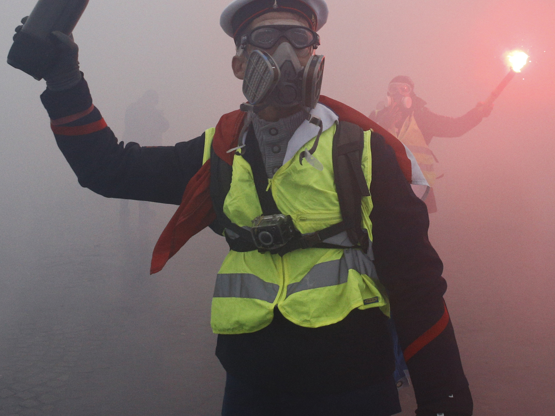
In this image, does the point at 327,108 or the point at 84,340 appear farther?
the point at 84,340

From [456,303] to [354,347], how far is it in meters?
4.23

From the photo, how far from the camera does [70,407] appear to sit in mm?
3438

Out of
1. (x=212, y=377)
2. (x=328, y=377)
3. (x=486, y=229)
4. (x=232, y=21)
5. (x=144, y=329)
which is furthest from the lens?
(x=486, y=229)

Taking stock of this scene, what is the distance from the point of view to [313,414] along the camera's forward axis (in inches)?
55.4

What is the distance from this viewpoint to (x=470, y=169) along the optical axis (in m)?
12.6

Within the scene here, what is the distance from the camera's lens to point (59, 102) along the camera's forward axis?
161 cm

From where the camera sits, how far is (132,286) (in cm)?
598

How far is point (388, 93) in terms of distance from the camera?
5102 millimetres

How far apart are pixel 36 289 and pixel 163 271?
138 centimetres

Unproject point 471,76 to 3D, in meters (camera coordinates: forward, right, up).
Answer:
(11.70, 4.14, 2.81)

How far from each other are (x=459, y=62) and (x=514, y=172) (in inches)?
104

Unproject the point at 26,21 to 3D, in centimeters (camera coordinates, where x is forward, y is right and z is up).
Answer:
(158, -71, 53)

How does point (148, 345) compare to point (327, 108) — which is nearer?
point (327, 108)

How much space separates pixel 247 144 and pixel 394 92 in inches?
149

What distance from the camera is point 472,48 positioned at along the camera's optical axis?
11.1 meters

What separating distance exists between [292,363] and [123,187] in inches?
29.1

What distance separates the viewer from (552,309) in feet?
17.2

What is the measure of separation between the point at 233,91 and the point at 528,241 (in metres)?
7.15

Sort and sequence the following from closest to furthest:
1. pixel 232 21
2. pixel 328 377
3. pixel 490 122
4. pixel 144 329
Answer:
1. pixel 328 377
2. pixel 232 21
3. pixel 144 329
4. pixel 490 122

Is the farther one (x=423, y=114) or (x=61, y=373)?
(x=423, y=114)

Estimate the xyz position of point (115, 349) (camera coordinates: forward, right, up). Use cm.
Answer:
(431, -120, -104)

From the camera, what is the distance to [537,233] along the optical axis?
342 inches
